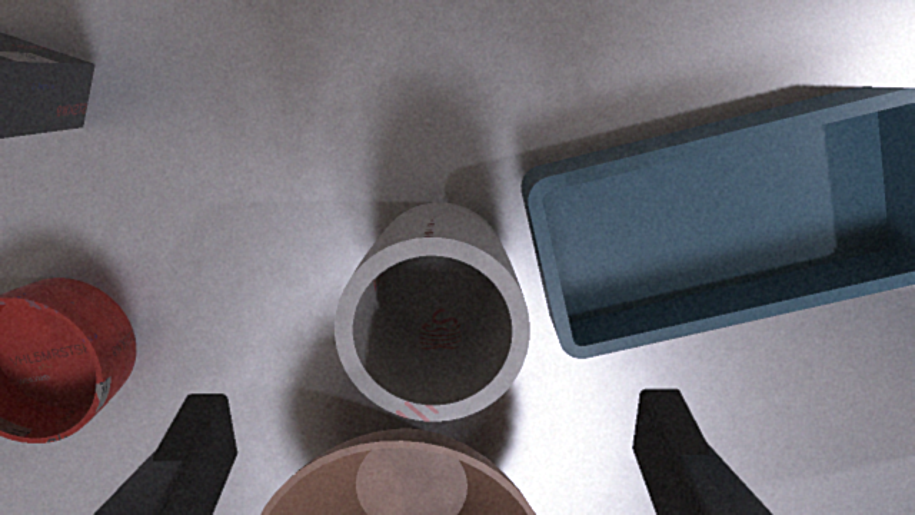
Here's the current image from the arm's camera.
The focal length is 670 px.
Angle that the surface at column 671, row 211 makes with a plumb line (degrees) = 90
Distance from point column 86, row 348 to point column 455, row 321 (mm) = 114
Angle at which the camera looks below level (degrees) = 75
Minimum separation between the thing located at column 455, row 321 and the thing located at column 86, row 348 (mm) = 76
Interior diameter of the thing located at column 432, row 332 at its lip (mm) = 36
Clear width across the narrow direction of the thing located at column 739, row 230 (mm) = 45
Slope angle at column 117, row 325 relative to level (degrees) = 86
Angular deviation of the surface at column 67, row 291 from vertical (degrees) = 3
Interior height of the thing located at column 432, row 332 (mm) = 46
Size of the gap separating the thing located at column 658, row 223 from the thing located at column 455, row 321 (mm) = 8
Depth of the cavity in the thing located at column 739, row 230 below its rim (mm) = 19
